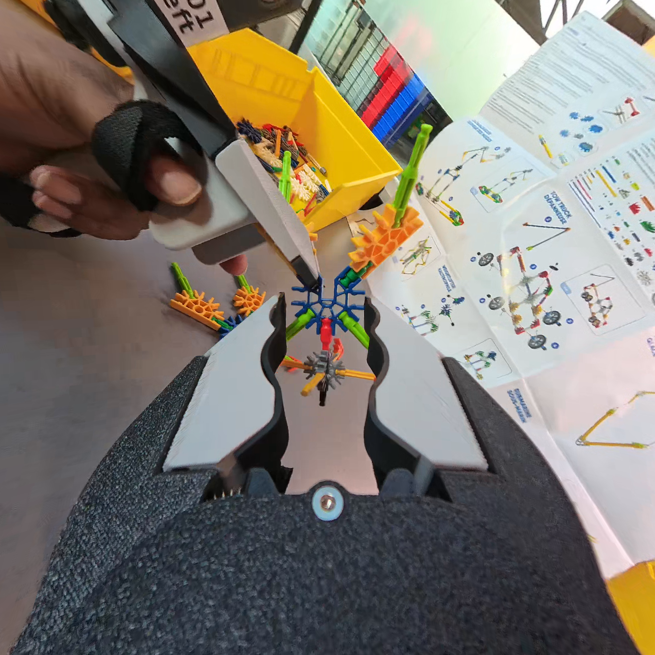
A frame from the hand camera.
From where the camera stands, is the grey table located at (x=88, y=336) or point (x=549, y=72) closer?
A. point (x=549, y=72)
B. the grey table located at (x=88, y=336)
B
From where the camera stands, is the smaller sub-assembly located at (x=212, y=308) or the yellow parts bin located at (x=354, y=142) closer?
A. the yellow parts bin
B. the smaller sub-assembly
B
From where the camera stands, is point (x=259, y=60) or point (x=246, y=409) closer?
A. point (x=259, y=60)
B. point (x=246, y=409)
B
